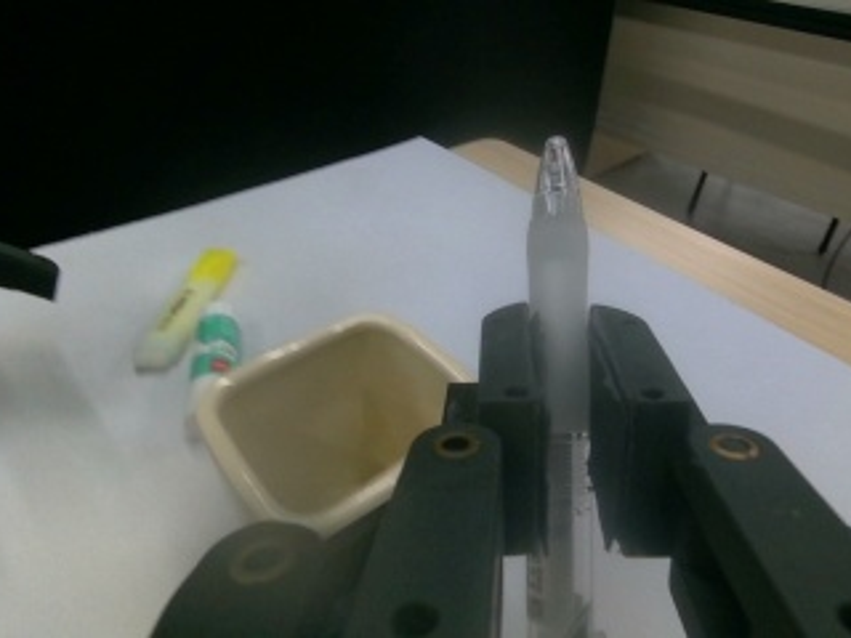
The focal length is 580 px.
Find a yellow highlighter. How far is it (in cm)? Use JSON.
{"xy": [160, 349], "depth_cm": 35.4}
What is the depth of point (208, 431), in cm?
18.4
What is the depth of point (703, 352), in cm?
37.6
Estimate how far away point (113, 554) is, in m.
0.263
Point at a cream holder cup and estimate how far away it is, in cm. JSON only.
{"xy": [315, 418], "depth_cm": 23.9}
